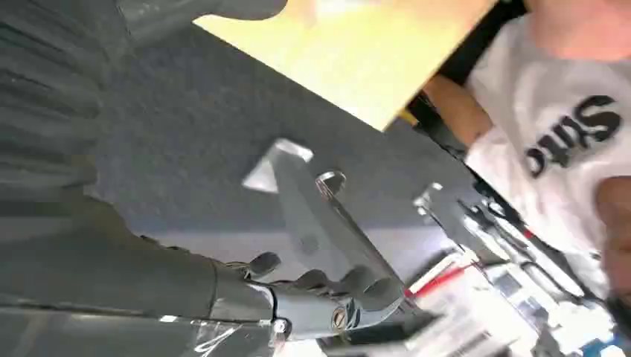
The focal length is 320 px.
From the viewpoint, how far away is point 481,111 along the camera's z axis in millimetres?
742
